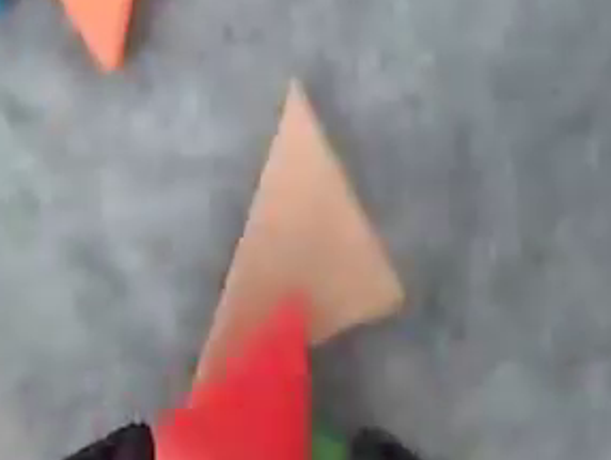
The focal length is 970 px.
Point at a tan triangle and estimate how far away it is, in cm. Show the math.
Location: (308, 242)
Edge pixels: (241, 233), (400, 285)
Apparent size = sqrt((400 - 241)**2 + (285 - 233)**2) = 167 px
Real size ~ 2.4 cm
Depth = focal length * real size / apparent size = 970 * 2.4 / 167 = 13.9 cm
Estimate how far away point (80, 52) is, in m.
0.142
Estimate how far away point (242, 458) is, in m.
0.146
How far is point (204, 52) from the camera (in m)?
0.142
